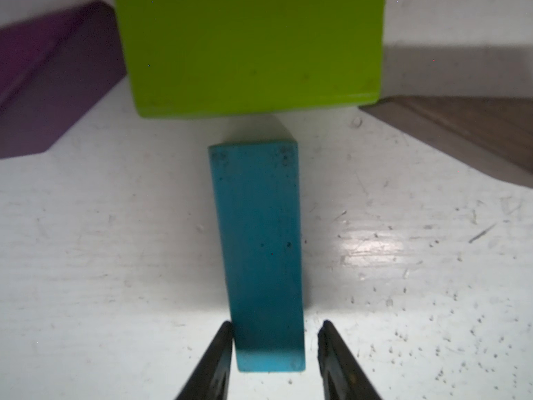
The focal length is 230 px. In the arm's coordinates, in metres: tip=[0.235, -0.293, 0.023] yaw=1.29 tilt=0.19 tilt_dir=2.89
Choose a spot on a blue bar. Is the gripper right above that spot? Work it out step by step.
Blue bar: pixel (260, 229)
Where the gripper would land: (274, 331)
Error right in the image ≈ -0.005 m
Error up in the image ≈ 0.042 m
Image right, in the arm's axes = (cos(yaw), sin(yaw)) = (cos(1.29), sin(1.29)) = (0.277, 0.961)
Image up, in the arm's axes = (-sin(yaw), cos(yaw)) = (-0.961, 0.277)
Move = error right · image right + error up · image up = -0.005 · (0.277, 0.961) + 0.042 · (-0.961, 0.277) = (-0.042, 0.007) m
New position = tip + move = (0.235, -0.293) + (-0.042, 0.007) = (0.193, -0.286) m
Length of the move = √((-0.042)² + 0.007²) = 0.043 m
Lined up (within 0.02 m)? 0.043 ≥ 0.02, so no
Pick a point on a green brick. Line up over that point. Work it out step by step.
Green brick: pixel (249, 50)
Where the gripper would land: (274, 331)
Error right in the image ≈ -0.005 m
Error up in the image ≈ 0.090 m
Image right, in the arm's axes = (cos(yaw), sin(yaw)) = (cos(1.29), sin(1.29)) = (0.277, 0.961)
Image up, in the arm's axes = (-sin(yaw), cos(yaw)) = (-0.961, 0.277)
Move = error right · image right + error up · image up = -0.005 · (0.277, 0.961) + 0.090 · (-0.961, 0.277) = (-0.088, 0.020) m
New position = tip + move = (0.235, -0.293) + (-0.088, 0.020) = (0.147, -0.273) m
Length of the move = √((-0.088)² + 0.020²) = 0.090 m
Lined up already (within 0.02 m)? 0.090 ≥ 0.02, so no
